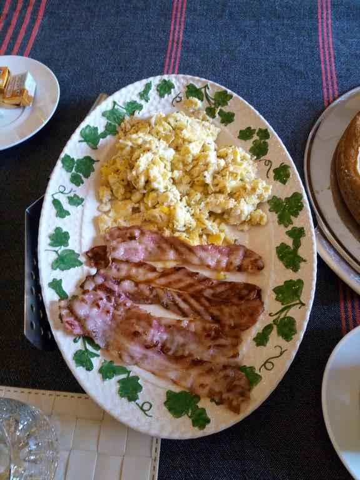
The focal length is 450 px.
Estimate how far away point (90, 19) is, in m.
0.614
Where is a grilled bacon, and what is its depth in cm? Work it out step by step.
Pixel: (162, 345)
Endpoints: (61, 300), (249, 386)
Apparent span = √((249 - 61)² + (386 - 300)²) = 207 px
Physical span ≈ 18.5 cm
Distance = focal length × physical span / apparent span = 450 × 18.5 / 207 = 40.2 cm
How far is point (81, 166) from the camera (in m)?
0.469
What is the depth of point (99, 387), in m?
0.385
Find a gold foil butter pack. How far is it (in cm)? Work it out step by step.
Pixel: (20, 90)
Endpoints: (12, 104), (29, 73)
Apparent span = √((29 - 12)² + (104 - 73)²) = 35 px
Physical span ≈ 4.1 cm
Distance = focal length × physical span / apparent span = 450 × 4.1 / 35 = 52.7 cm
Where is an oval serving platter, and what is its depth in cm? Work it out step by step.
Pixel: (274, 280)
Endpoints: (161, 77), (196, 435)
Apparent span = √((196 - 161)² + (435 - 77)²) = 360 px
Physical span ≈ 34.6 cm
Distance = focal length × physical span / apparent span = 450 × 34.6 / 360 = 43.2 cm
